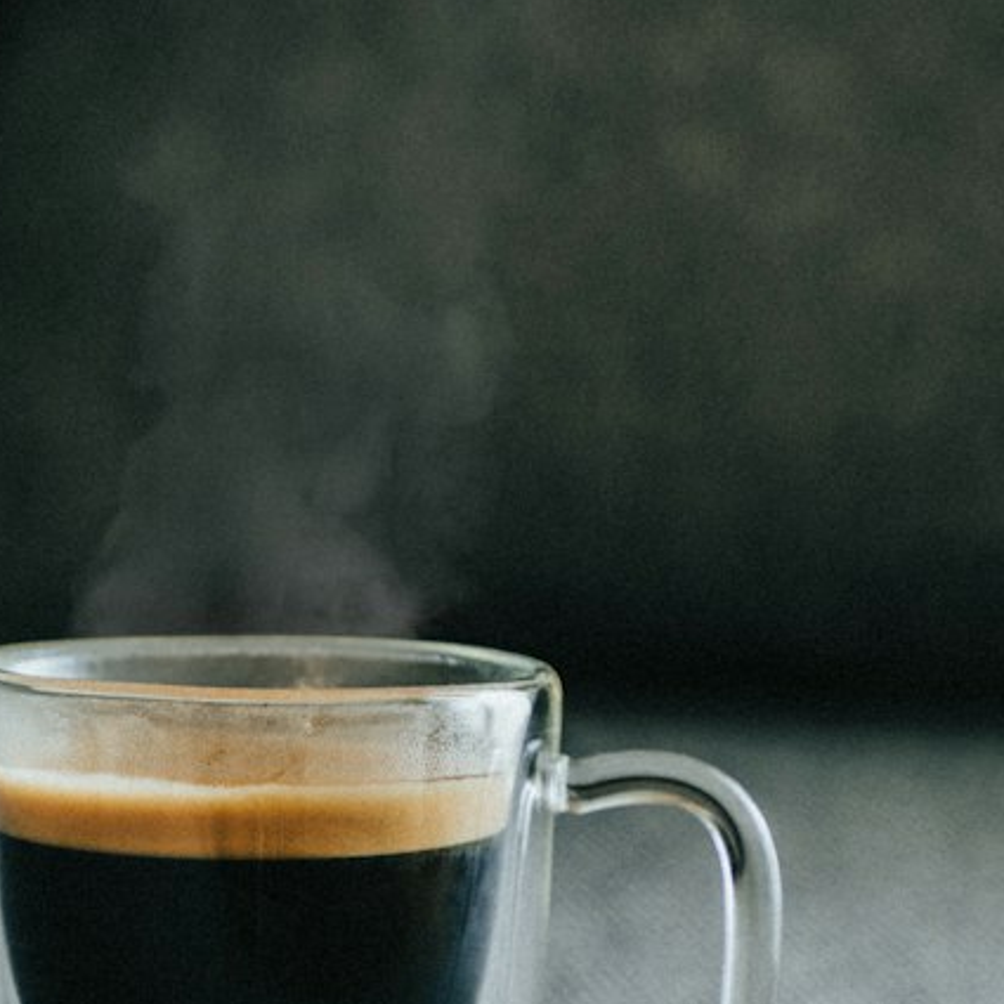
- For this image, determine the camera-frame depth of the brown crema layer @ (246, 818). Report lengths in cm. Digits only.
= 46.0
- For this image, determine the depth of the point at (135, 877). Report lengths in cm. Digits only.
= 46.5
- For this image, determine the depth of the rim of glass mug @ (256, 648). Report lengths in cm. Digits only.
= 51.1
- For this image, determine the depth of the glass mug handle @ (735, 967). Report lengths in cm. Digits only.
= 47.6
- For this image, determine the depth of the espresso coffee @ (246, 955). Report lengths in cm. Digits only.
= 46.5
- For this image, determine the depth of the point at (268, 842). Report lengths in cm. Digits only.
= 46.0
